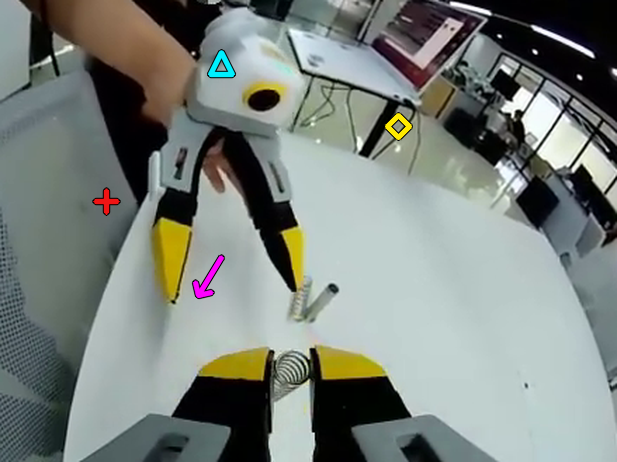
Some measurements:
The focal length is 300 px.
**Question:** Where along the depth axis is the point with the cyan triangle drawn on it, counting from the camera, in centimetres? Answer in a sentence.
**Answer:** Its depth is about 17 centimetres.

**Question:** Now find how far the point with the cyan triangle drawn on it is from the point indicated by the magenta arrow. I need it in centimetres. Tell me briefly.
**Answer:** About 21 centimetres apart.

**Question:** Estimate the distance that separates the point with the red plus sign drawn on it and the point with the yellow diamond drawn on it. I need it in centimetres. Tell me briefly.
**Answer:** approx 354 centimetres

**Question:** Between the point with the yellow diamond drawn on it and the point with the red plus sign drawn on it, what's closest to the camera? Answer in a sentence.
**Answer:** The point with the red plus sign drawn on it, it seems.

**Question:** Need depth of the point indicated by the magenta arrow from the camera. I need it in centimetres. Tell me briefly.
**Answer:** Depth: 27 centimetres.

